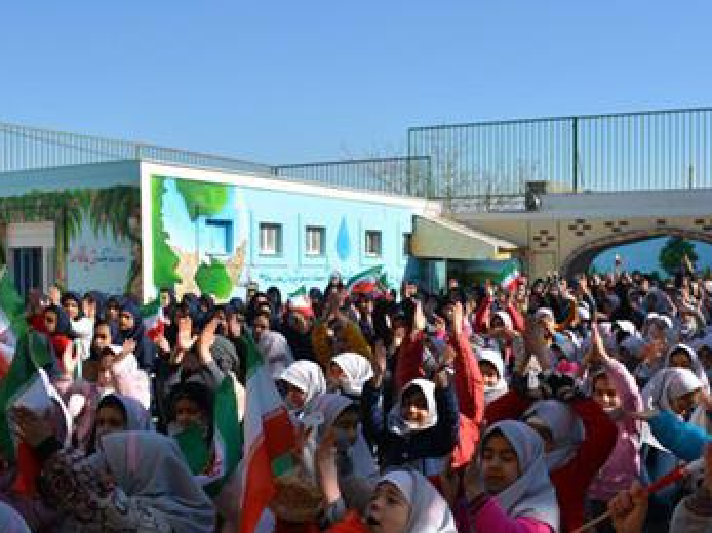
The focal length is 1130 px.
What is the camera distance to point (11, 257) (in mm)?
22111

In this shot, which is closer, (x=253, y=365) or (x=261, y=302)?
(x=253, y=365)

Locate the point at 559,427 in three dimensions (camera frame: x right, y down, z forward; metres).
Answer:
(0.81, 0.64, 4.45)

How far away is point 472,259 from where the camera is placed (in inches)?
1144

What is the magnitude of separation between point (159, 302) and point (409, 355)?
7300 mm

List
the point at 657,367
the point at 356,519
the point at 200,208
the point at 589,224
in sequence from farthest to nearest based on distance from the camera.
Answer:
the point at 589,224
the point at 200,208
the point at 657,367
the point at 356,519

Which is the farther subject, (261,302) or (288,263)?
(288,263)

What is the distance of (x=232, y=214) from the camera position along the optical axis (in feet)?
70.8

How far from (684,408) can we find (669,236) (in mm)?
23123

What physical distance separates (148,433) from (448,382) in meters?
1.83

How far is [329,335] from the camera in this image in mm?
9078

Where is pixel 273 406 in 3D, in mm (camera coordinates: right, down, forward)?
(-272, 467, 3764)

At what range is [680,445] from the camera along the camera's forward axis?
4.29 metres

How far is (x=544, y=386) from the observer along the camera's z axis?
5.45 meters

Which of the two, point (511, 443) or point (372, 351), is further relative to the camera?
point (372, 351)

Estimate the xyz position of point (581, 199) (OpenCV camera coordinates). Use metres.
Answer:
(5.97, -1.76, 29.87)

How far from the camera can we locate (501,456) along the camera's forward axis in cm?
381

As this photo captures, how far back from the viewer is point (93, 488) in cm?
375

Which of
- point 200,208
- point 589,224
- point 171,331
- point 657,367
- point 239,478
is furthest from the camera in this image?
point 589,224

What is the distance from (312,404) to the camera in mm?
5494

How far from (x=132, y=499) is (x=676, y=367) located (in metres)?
3.88

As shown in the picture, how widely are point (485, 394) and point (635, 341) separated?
11.6 ft

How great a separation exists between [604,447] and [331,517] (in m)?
1.57
